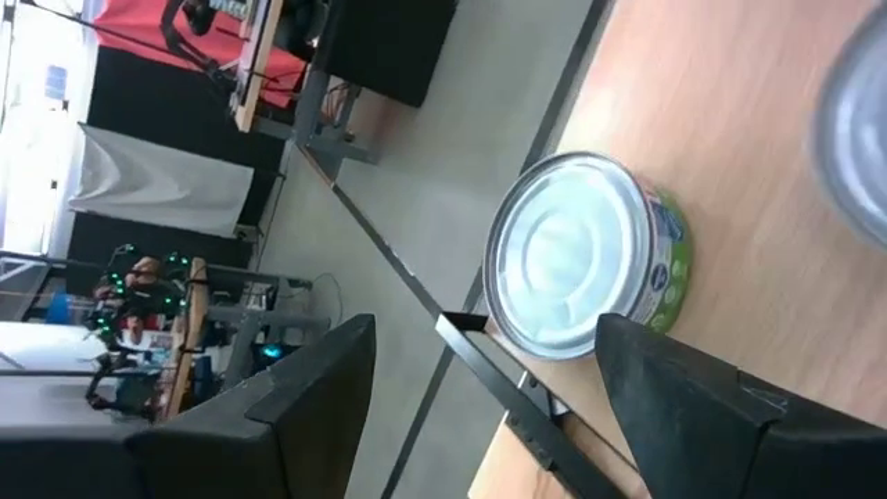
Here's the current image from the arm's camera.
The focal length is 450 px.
**How far is it from the fingertips to the silver-topped can near x=575, y=257 (millimeters)?**
75 millimeters

